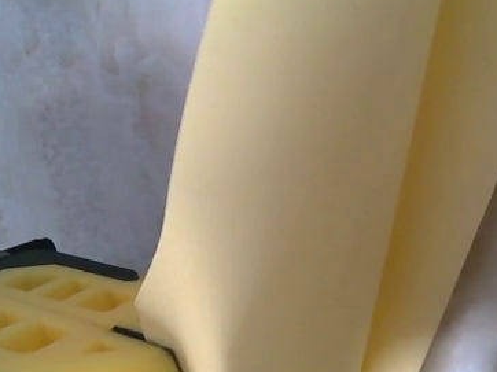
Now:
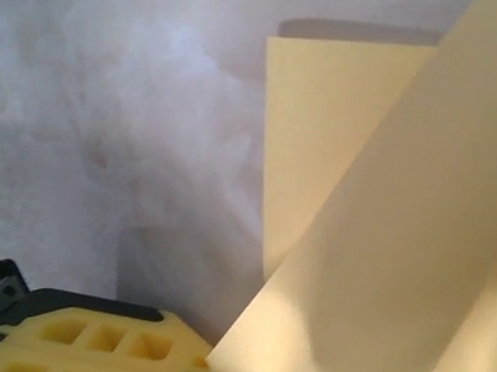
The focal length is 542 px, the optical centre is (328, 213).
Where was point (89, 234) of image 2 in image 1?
[107, 151]
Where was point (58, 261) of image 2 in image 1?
[83, 190]
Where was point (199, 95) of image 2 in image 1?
out of view
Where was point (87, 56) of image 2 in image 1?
out of view
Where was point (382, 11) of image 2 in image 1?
out of view
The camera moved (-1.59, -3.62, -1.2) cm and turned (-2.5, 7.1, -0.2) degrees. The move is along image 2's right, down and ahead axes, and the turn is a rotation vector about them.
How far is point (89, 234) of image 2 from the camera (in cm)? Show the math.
Same point in image 1: (107, 151)
Lens distortion: small
Without the rotation = (107, 151) rotated by (2.5, -7.1, 0.2) degrees = (23, 121)
Parallax in y = 121 - 234 = -113 px
Pixels from centre = 121 - 213 = -92 px
Depth = (focal length * move down - pixels from centre * move ahead) / parallax = (542 * (-3.62) - (-92) * (-1.2)) / (-113) = (-1962.04 - 110.4) / (-113) = -2072.44 / (-113) = 18.3 cm
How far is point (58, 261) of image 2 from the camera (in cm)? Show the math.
Same point in image 1: (83, 190)
Lens distortion: small
Without the rotation = (83, 190) rotated by (2.5, -7.1, 0.2) degrees = (-4, 163)
Parallax in y = 163 - 261 = -98 px
Pixels from centre = 163 - 213 = -50 px
Depth = (focal length * move down - pixels from centre * move ahead) / parallax = (542 * (-3.62) - (-50) * (-1.2)) / (-98) = (-1962.04 - 60) / (-98) = -2022.04 / (-98) = 20.6 cm
